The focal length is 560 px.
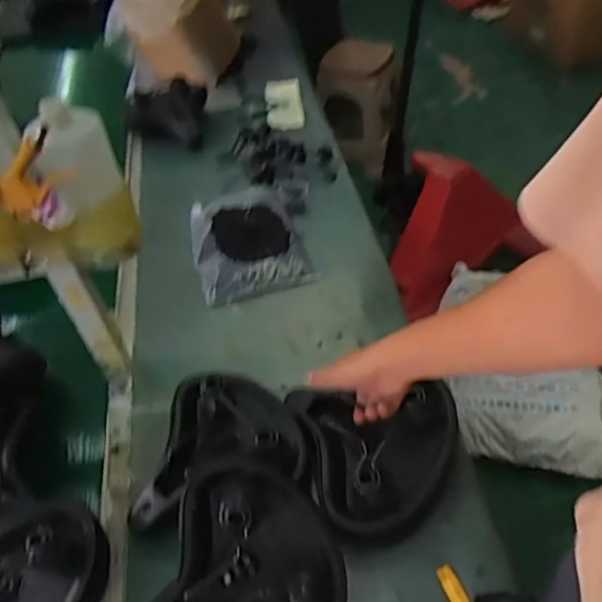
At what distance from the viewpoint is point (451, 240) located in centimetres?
187.6

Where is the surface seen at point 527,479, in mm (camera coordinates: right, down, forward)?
(568, 446, 1406)

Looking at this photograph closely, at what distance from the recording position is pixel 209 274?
1.10m

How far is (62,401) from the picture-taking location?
3.462 feet

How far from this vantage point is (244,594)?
0.62m

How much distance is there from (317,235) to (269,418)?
47.3 centimetres

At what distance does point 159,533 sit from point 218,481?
16.6 centimetres

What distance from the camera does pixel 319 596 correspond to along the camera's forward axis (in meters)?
0.62

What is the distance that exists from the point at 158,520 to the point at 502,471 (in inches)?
39.11

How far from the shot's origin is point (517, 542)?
4.437 ft

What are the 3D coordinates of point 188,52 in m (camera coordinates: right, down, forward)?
(-0.316, -0.701, 1.584)

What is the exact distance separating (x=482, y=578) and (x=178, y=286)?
0.72m

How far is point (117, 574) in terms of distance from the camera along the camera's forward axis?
2.422ft

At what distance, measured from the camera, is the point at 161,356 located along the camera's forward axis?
3.291 ft

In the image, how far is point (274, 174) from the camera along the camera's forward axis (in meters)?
1.30

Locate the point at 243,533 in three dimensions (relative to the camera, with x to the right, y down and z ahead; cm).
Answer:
(-6.5, 26.0, 62.9)

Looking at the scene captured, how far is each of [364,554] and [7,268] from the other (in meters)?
0.60

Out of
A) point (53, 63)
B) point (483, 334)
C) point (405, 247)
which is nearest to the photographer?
point (483, 334)

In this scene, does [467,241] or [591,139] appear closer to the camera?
[591,139]

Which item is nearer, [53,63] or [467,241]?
[467,241]

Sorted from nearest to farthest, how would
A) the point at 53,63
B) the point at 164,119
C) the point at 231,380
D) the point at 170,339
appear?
the point at 231,380 → the point at 170,339 → the point at 164,119 → the point at 53,63

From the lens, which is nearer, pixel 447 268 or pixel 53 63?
pixel 447 268

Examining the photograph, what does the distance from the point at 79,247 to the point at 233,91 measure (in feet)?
3.66
